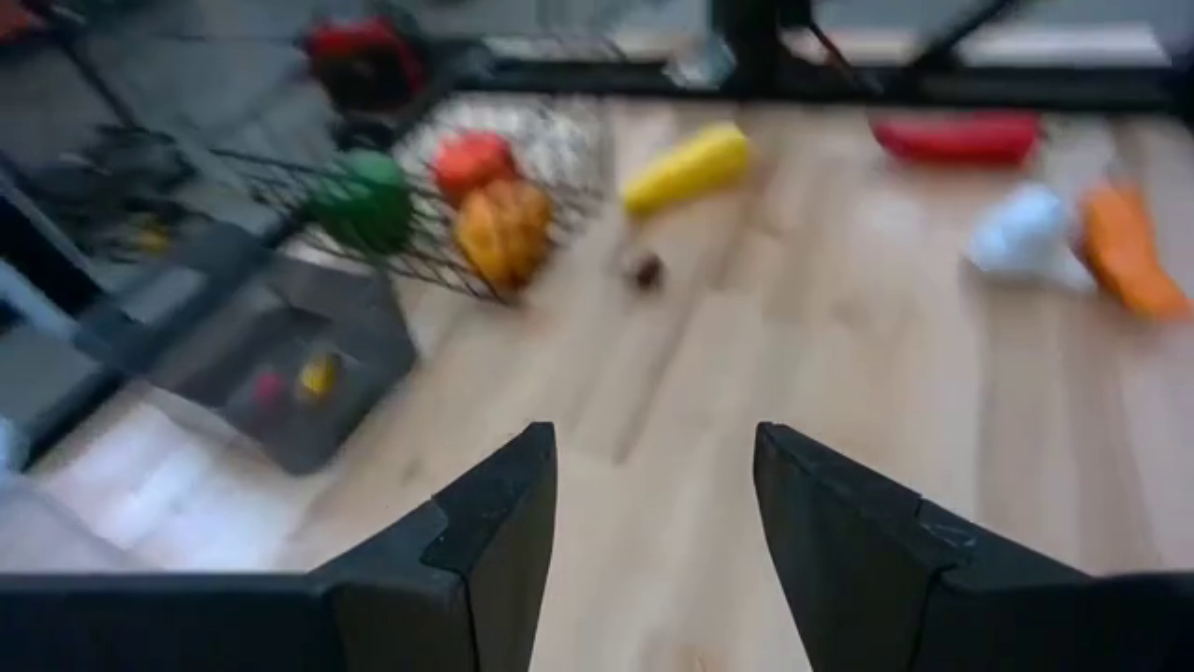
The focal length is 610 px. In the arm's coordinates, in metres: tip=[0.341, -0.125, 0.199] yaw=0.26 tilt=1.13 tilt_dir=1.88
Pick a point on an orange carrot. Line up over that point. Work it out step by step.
Orange carrot: pixel (1122, 249)
Where the gripper would land: below the picture
Gap right in the picture: about 0.291 m
Gap up in the picture: about 0.233 m
Picture right, in the arm's axes = (cos(yaw), sin(yaw)) = (cos(0.26), sin(0.26)) = (0.966, 0.257)
Picture up, in the arm's axes = (-sin(yaw), cos(yaw)) = (-0.257, 0.966)
Move = gap right * picture right + gap up * picture up = 0.291 * (0.966, 0.257) + 0.233 * (-0.257, 0.966) = (0.221, 0.300) m
New position = tip + move = (0.341, -0.125) + (0.221, 0.300) = (0.562, 0.175) m
Length of the move = sqrt(0.221^2 + 0.300^2) = 0.373 m
Lined up to begin with (within 0.02 m)? 0.373 >= 0.02, so no
